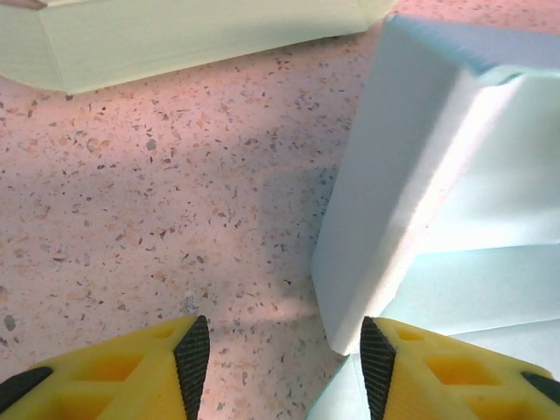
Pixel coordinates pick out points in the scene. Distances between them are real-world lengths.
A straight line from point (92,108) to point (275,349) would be 13 cm long.
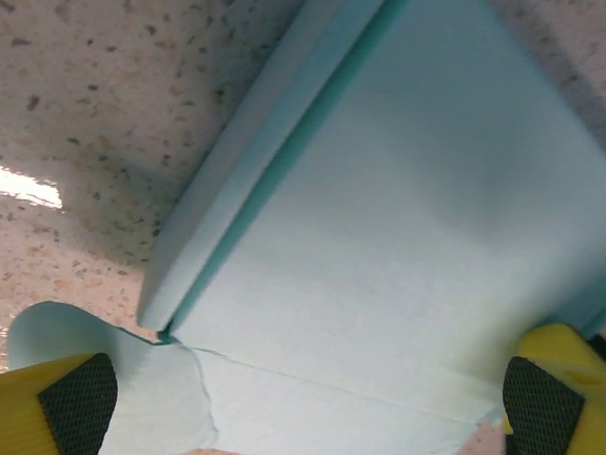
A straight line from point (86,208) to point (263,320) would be 6 cm long.
